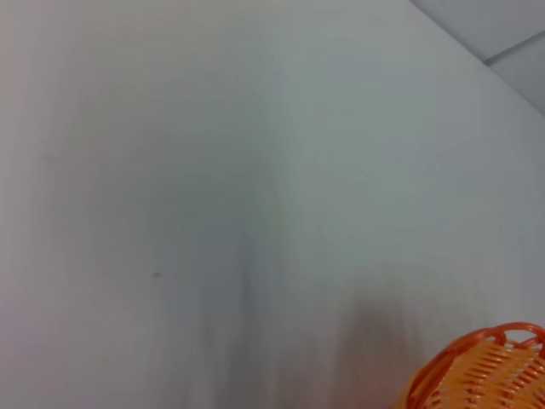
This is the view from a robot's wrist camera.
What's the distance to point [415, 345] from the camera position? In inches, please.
10.3 in
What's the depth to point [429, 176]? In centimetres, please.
33.3 cm
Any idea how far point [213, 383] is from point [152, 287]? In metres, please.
0.038 m
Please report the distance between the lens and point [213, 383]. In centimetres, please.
17.3 cm
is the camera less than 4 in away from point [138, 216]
no
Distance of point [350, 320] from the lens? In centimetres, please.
23.2 cm
